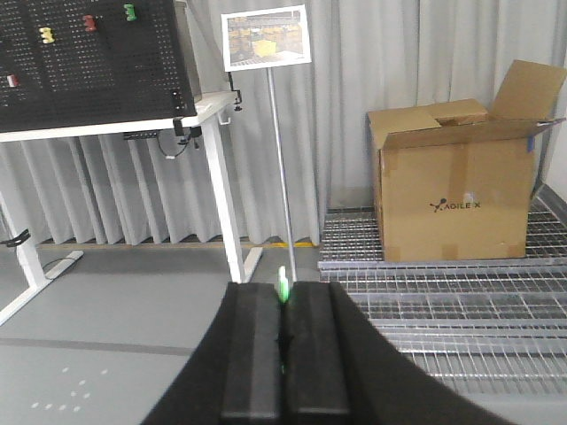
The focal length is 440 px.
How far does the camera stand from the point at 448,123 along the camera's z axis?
1.809 meters

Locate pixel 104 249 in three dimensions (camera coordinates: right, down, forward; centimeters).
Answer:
(-99.0, 28.0, 245.0)

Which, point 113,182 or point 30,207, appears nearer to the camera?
point 113,182

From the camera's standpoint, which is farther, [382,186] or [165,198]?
[165,198]

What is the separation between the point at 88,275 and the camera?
2193 mm

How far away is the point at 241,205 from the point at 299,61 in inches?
38.51

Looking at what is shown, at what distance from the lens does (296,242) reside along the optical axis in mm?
2238

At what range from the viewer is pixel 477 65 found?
1.900 m

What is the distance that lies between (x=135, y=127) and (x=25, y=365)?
39.25 inches

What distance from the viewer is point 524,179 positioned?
1.436 meters

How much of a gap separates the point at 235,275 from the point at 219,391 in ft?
5.962

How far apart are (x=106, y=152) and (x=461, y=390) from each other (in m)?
1.859

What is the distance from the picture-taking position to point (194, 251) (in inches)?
90.42

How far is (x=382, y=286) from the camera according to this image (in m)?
1.570

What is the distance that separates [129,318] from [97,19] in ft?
3.781

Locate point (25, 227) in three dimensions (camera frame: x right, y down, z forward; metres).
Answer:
(-1.193, 0.131, 2.054)

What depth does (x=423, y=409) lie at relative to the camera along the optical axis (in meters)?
0.069

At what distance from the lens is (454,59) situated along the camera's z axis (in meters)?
1.901

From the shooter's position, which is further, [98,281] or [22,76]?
[98,281]

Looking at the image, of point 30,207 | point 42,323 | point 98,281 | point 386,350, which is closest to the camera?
point 386,350

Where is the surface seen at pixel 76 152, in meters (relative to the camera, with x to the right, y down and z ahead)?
(-1.054, -0.238, 2.262)

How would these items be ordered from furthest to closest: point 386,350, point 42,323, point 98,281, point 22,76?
1. point 98,281
2. point 42,323
3. point 22,76
4. point 386,350

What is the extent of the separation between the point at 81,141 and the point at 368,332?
237.9cm
